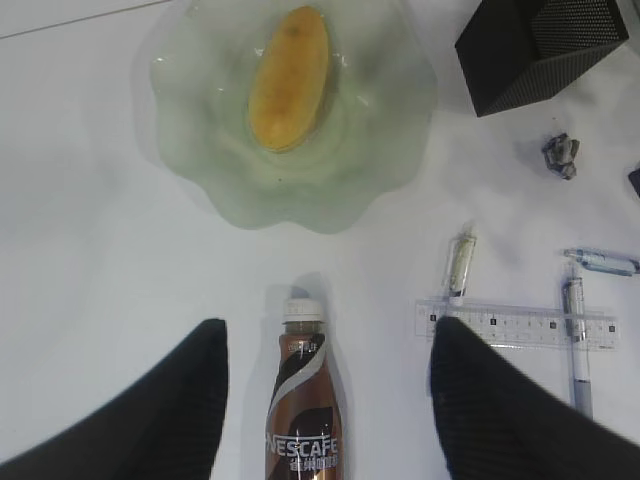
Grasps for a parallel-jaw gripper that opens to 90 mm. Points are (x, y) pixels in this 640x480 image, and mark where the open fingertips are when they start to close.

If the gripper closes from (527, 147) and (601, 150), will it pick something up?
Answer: No

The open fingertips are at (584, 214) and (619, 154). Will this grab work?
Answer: No

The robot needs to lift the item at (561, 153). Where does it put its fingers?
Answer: [[547, 178], [579, 128]]

